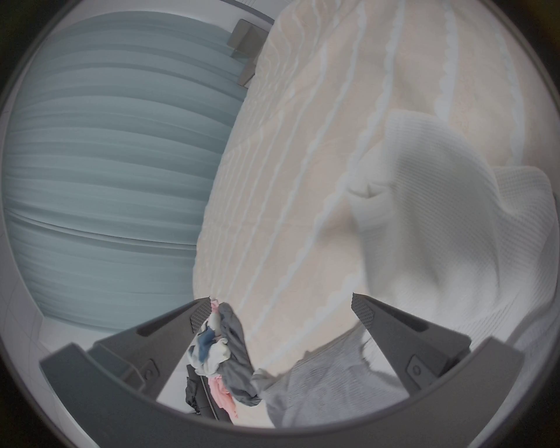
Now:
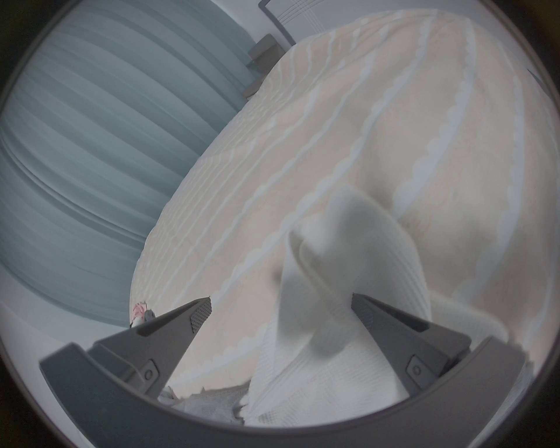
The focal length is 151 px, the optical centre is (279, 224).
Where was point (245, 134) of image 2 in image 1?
[265, 111]
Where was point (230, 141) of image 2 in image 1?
[251, 124]
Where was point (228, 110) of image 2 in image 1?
[232, 102]
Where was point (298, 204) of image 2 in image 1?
[357, 142]
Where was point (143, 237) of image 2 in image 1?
[192, 245]
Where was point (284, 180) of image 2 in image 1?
[333, 129]
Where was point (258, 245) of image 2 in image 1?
[332, 190]
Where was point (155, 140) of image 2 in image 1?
[174, 154]
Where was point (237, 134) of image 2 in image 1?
[256, 116]
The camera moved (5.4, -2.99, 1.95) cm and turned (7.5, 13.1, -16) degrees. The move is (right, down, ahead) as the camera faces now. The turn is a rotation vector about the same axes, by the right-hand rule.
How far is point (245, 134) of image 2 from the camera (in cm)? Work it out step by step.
Same point in image 1: (265, 111)
Lens distortion: too large to triangulate
Estimated depth: about 39.3 cm
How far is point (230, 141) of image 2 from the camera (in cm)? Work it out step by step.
Same point in image 1: (251, 124)
Lens distortion: too large to triangulate
Estimated depth: about 46.6 cm
